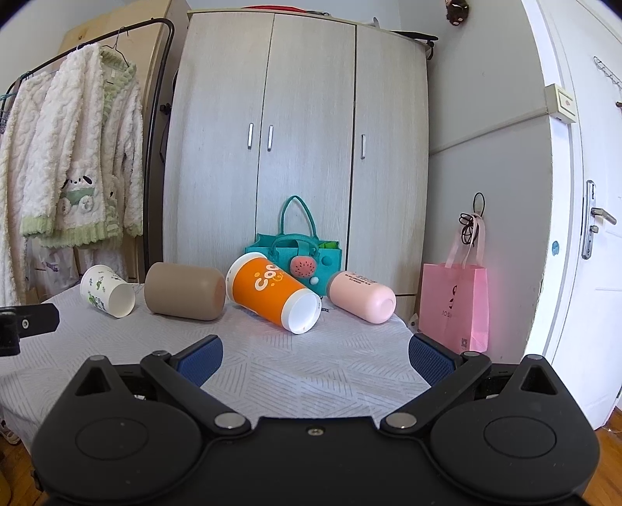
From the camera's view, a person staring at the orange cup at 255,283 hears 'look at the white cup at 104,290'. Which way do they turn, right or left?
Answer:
Left.
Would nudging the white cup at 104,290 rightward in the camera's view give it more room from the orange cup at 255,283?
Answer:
No.
